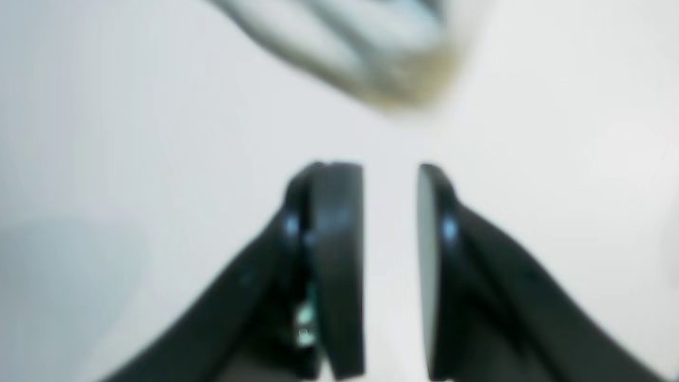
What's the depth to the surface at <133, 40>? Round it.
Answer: 19 cm
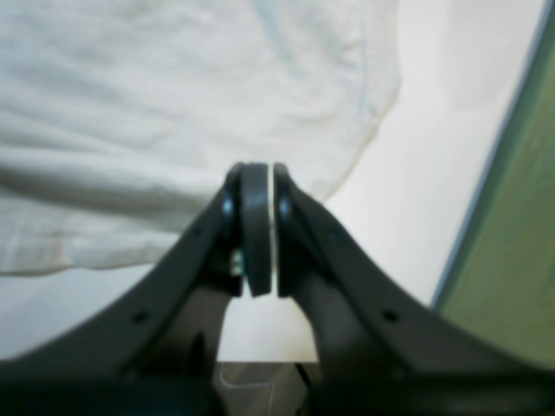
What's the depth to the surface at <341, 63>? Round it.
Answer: 20 cm
